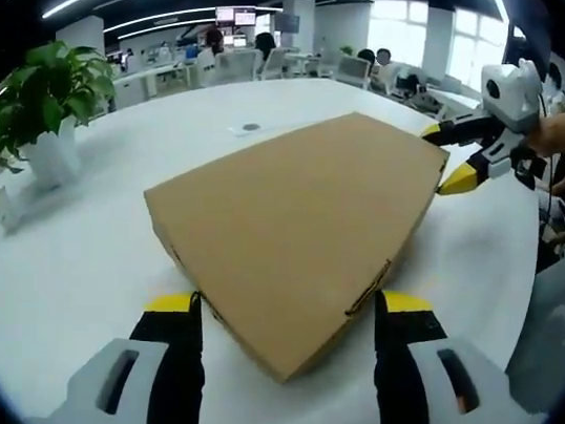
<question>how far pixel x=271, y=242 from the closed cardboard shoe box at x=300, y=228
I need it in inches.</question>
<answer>0.8</answer>
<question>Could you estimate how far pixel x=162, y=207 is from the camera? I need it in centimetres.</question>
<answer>13.2</answer>
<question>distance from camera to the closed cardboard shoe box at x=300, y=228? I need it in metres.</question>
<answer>0.125</answer>
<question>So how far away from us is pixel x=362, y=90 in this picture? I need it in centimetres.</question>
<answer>86.5</answer>
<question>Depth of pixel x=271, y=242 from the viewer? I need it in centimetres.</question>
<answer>11.7</answer>
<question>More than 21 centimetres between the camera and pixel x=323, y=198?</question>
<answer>no</answer>
